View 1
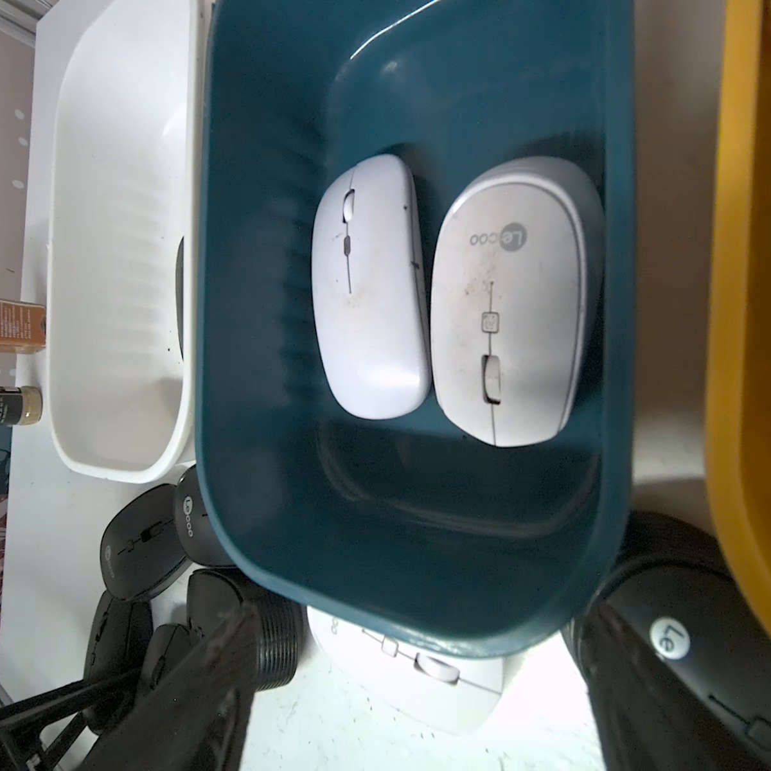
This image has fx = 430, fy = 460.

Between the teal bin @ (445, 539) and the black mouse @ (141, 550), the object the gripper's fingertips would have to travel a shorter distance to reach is the teal bin.
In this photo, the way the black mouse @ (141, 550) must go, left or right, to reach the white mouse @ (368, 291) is right.
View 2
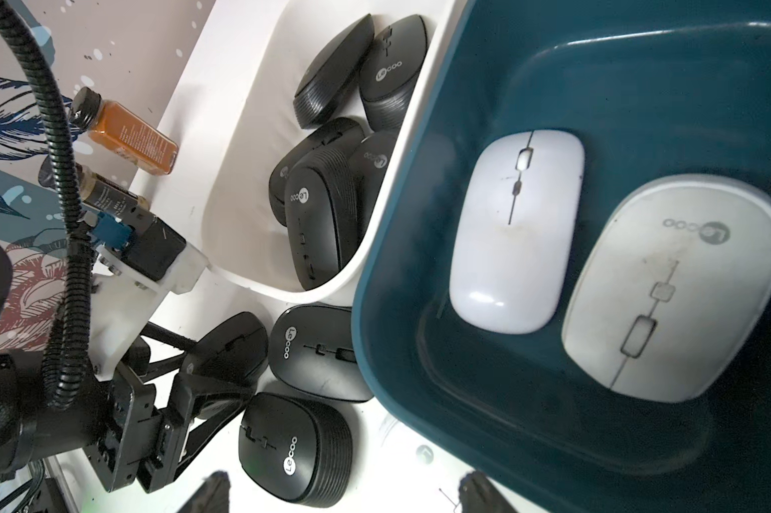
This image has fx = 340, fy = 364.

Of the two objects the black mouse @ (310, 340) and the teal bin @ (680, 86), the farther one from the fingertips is the teal bin.
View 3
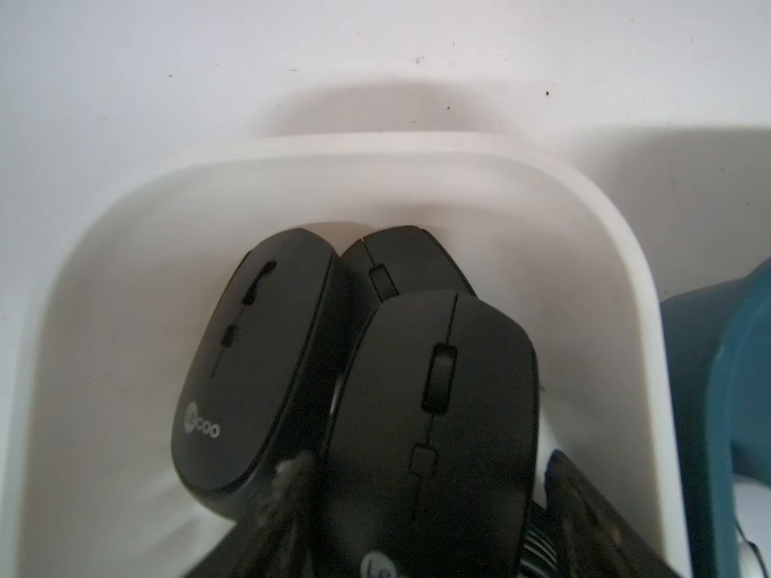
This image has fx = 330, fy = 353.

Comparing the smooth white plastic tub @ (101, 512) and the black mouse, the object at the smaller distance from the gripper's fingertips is the black mouse.
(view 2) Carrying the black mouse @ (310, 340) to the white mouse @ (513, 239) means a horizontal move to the right in the frame.
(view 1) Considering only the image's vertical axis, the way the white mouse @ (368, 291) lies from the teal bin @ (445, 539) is up.
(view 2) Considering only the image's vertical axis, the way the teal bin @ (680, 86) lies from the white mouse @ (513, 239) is up.
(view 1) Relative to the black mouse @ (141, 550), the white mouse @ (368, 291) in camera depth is closer.
